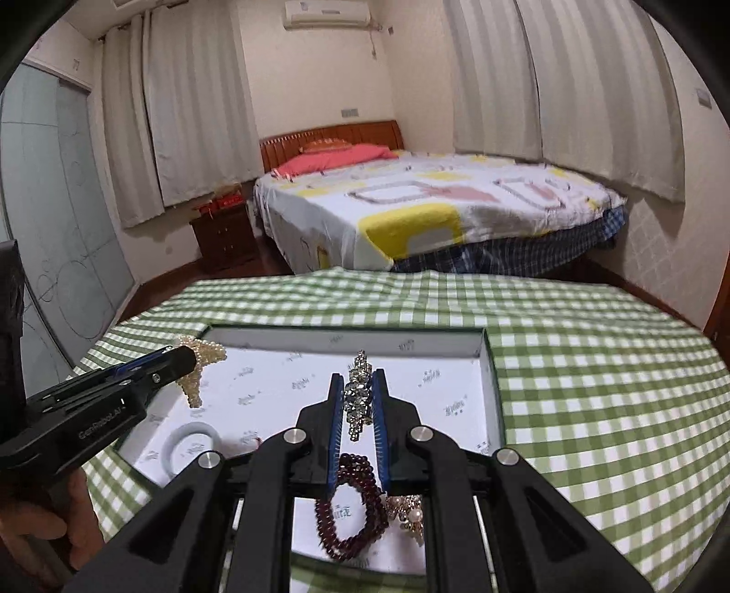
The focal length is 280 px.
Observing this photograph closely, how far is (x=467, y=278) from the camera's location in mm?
439

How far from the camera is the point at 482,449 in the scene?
18.0cm

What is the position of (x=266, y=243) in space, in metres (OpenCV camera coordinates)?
(-0.787, -0.612, 2.338)

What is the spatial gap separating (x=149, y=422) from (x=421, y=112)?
2.75 m

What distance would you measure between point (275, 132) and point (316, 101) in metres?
0.49

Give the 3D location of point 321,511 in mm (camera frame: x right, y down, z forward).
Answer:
(-23, 138, 158)

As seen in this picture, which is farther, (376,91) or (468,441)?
(376,91)

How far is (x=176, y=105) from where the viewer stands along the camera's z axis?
1.42 meters

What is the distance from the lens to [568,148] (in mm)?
968

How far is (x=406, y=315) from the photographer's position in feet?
1.05

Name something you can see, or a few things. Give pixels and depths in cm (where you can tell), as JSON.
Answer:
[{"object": "pale bangle", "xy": [192, 443]}, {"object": "dark red bead bracelet", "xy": [351, 511]}, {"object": "pearls", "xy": [205, 361], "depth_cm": 17.1}, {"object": "box", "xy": [346, 334], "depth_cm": 28.8}]

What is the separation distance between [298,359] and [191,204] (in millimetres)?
2368

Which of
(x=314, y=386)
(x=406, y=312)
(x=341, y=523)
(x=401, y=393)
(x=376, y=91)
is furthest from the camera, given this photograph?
(x=376, y=91)

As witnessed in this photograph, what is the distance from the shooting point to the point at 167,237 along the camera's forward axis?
6.628 ft

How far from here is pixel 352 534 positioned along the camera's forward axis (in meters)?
0.14

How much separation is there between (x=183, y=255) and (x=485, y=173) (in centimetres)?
242.3

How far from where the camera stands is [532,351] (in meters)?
0.25

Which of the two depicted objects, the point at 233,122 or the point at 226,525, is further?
the point at 233,122
